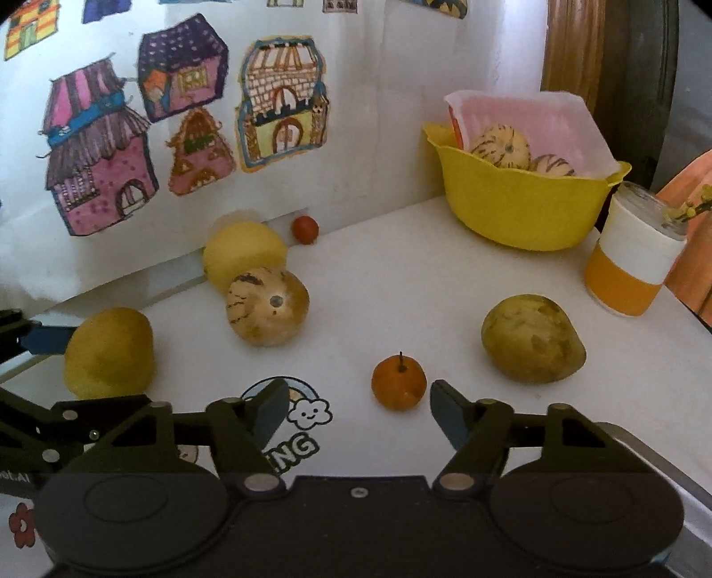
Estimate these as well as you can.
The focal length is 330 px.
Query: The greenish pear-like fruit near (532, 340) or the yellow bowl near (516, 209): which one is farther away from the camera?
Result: yellow bowl
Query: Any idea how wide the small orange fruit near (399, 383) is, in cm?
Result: 2.9
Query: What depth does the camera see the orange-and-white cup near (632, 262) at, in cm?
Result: 20.6
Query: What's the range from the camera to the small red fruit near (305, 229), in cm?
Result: 28.4
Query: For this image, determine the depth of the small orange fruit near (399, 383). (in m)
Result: 0.167
